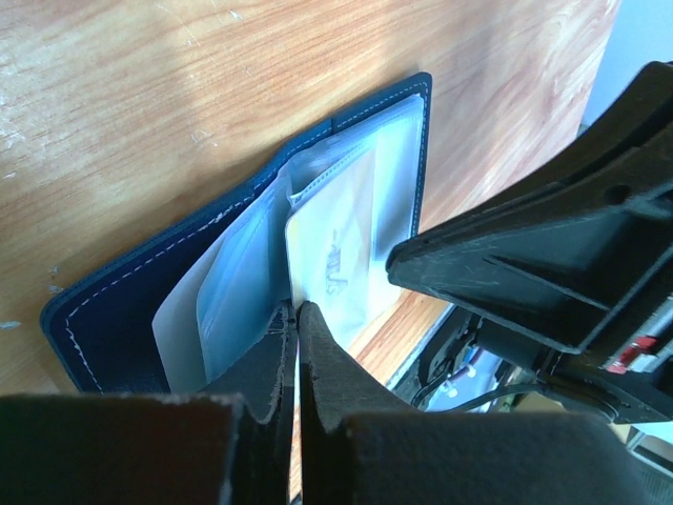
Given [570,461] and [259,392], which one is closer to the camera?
[570,461]

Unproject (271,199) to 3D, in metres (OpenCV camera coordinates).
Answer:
(-0.019, -0.016, 0.133)

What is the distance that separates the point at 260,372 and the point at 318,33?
0.096 meters

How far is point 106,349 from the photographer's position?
10.5cm

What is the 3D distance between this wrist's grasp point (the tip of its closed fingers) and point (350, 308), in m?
0.038

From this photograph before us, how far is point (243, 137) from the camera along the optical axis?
0.397 feet

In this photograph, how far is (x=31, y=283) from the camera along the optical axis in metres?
0.088

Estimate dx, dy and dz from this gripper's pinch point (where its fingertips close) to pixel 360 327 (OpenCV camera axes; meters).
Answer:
(0.023, 0.013, 0.048)

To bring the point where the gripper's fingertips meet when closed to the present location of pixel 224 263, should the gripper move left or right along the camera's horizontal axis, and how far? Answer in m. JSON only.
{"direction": "left", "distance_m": 0.018}

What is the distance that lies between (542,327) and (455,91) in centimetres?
11.5

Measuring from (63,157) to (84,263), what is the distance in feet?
0.080

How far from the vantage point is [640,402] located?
317 millimetres

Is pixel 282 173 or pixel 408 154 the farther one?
pixel 408 154

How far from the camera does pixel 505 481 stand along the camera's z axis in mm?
30

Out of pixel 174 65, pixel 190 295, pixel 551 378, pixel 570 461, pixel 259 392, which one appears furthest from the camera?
pixel 551 378

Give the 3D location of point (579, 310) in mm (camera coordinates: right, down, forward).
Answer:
(94, 23, 183)

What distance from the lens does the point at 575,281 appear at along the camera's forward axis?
0.583 ft

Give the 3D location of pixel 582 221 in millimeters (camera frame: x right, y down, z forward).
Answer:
(85, -11, 165)

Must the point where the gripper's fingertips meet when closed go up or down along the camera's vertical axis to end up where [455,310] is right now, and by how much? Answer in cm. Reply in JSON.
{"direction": "down", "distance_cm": 2.9}

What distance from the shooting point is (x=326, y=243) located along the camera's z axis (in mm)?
153

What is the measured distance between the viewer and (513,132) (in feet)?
1.073

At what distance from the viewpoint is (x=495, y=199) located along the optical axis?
0.592 ft

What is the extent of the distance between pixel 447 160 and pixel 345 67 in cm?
11.6

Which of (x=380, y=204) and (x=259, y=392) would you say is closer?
(x=259, y=392)

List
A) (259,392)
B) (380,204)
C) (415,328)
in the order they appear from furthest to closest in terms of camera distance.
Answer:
(415,328) → (380,204) → (259,392)

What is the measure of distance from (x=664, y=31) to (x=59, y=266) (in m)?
0.577

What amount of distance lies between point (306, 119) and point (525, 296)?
0.113 metres
